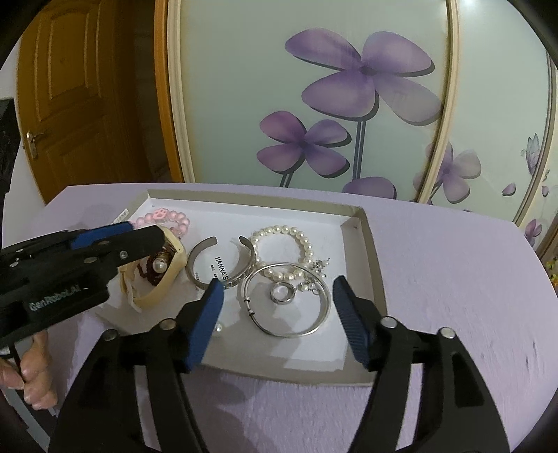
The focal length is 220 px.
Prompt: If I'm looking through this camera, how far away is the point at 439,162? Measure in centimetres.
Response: About 52.7 centimetres.

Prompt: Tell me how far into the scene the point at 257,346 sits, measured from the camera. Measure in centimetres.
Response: About 14.2 centimetres.

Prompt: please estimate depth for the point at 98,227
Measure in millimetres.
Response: About 245 millimetres.

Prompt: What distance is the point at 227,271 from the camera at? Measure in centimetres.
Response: About 19.7 centimetres.

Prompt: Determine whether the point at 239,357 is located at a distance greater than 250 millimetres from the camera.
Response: No.

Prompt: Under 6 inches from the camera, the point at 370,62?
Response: No.

